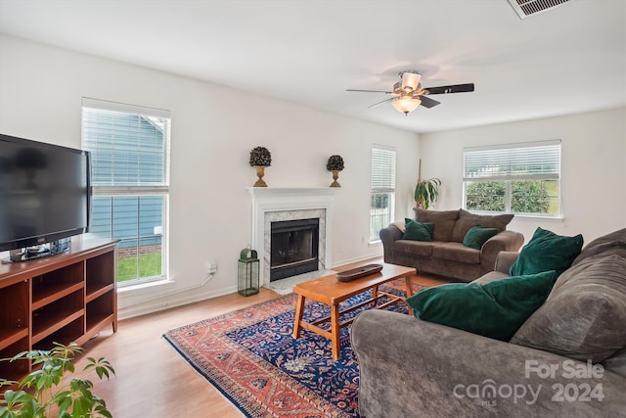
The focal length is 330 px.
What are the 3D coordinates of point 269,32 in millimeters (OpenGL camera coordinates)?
(-329, 1332, -2529)

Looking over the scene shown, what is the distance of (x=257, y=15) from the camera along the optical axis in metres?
2.29

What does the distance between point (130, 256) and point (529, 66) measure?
14.1ft

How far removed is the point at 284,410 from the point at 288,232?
2904 mm

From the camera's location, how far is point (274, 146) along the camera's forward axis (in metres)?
4.39

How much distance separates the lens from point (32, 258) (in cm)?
218

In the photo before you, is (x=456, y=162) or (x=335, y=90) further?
(x=456, y=162)

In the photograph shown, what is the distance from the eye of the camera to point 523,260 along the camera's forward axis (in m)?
2.61

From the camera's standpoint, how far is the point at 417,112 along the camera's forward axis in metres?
5.05

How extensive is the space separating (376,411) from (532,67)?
3.31m

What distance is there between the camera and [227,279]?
397 centimetres

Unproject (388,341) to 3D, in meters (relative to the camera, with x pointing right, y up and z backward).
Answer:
(0.34, -0.60, -1.51)

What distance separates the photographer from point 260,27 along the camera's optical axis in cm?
246

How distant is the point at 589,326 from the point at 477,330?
15.5 inches

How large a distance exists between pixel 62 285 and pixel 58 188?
0.70 metres

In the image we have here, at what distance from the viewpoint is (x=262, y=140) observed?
4246 mm

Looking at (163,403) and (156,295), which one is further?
(156,295)

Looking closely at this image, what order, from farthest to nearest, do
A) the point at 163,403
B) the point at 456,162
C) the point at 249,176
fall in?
the point at 456,162 > the point at 249,176 > the point at 163,403

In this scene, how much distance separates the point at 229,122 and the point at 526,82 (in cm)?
332

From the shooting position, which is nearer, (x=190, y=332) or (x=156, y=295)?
(x=190, y=332)

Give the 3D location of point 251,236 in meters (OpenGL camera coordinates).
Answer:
(-0.77, -0.34, -4.20)

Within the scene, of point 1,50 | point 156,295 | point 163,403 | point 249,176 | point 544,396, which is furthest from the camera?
point 249,176

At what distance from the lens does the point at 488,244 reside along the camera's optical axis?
4.16m
